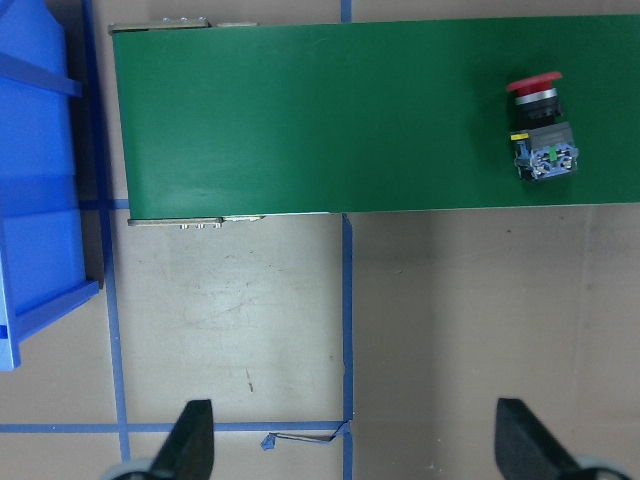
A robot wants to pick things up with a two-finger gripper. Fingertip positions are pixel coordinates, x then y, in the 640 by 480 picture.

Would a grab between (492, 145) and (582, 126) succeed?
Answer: Yes

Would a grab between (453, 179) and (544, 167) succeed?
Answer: No

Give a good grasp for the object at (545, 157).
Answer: [[498, 137], [574, 122]]

